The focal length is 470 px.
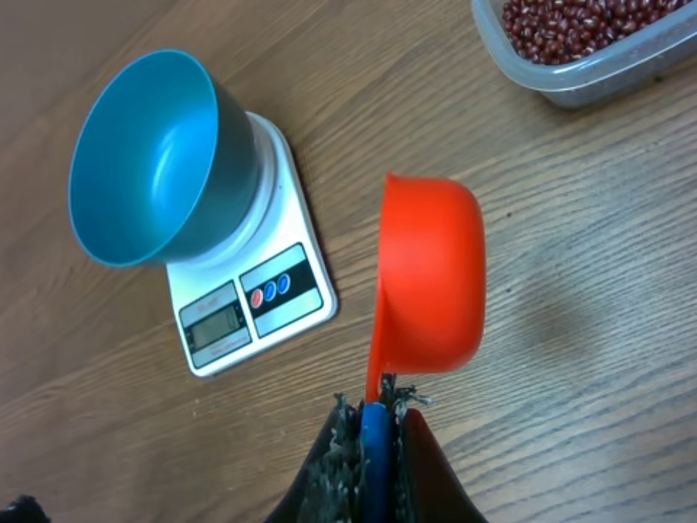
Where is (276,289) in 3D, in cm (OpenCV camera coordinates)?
(-5.5, 2.2, 38.0)

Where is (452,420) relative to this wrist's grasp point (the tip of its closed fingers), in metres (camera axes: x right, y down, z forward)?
(0.060, 0.071, 0.212)

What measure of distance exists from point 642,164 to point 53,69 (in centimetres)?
69.2

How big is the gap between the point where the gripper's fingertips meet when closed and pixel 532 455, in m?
0.225

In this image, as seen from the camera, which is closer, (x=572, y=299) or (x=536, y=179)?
(x=572, y=299)

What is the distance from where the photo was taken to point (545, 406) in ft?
0.911

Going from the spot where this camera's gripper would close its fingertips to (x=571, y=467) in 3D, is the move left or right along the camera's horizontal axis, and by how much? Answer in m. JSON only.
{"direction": "right", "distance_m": 0.122}

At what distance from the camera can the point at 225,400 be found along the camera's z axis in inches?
16.22

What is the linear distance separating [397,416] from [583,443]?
23.3cm

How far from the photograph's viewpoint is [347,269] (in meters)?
0.370

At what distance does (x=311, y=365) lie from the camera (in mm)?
373

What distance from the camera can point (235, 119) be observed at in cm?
34.3

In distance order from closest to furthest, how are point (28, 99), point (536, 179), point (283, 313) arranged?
point (536, 179) → point (283, 313) → point (28, 99)

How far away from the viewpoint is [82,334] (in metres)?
0.535

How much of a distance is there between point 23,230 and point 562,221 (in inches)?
25.82

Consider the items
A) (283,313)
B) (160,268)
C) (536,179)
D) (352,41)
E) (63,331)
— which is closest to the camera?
(536,179)

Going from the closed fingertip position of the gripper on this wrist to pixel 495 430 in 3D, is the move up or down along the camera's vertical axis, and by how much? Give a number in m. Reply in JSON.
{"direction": "down", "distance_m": 0.073}

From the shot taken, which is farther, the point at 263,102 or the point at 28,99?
the point at 28,99

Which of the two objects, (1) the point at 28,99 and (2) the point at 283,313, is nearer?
(2) the point at 283,313

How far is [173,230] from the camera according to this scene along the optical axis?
0.427 metres

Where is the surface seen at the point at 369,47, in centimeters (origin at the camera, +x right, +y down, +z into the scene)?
(1.9, -18.2, 39.9)

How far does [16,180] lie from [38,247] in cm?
13.0

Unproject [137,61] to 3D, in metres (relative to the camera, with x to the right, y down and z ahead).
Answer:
(-0.163, -0.155, 0.379)

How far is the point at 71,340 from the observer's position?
54.3cm

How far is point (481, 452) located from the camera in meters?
0.293

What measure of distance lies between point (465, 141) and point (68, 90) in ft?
1.862

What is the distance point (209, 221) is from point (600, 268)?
0.858 ft
